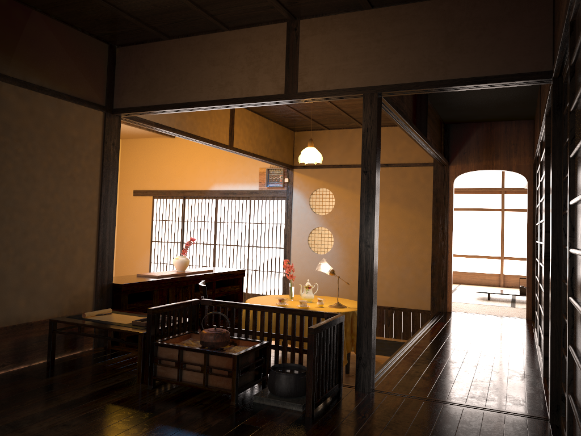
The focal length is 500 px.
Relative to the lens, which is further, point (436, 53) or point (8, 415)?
point (436, 53)

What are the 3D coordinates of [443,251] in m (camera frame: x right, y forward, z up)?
(2.11, 6.91, -0.66)

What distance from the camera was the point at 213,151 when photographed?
8558 mm

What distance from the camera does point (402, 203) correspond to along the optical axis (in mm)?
7187

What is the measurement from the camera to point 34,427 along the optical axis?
2577 millimetres

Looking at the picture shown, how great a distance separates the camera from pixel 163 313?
3.46m

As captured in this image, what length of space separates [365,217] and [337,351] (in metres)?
0.90

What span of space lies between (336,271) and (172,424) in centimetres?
504

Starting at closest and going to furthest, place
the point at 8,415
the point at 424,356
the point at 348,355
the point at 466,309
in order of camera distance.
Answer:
1. the point at 8,415
2. the point at 424,356
3. the point at 348,355
4. the point at 466,309

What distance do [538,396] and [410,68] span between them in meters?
2.35

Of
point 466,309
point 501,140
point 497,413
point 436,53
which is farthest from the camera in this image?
point 466,309

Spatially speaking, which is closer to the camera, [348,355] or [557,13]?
[557,13]

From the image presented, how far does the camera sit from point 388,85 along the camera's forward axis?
3.39m

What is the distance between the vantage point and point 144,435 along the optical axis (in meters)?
2.52

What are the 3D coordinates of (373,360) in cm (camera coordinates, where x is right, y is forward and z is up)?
(55, 336, -105)

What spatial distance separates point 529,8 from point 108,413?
11.2ft

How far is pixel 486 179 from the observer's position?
1467 cm

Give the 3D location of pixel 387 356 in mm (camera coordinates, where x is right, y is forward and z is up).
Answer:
(1178, 6087, -1848)

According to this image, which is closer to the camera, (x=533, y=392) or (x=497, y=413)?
(x=497, y=413)

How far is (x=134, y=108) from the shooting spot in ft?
14.0

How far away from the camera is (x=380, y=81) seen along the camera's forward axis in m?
3.42

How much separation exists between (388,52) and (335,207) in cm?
434

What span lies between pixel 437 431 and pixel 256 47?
2864mm
